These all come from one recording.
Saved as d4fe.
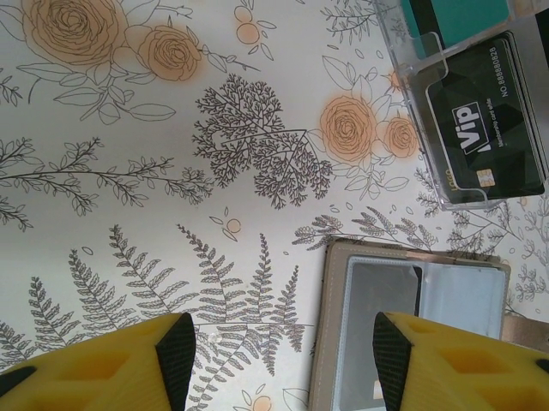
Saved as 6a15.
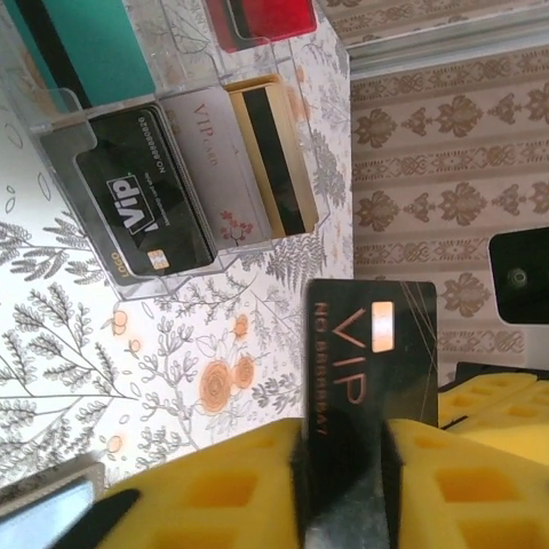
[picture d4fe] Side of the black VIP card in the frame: right.
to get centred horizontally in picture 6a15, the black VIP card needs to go right.
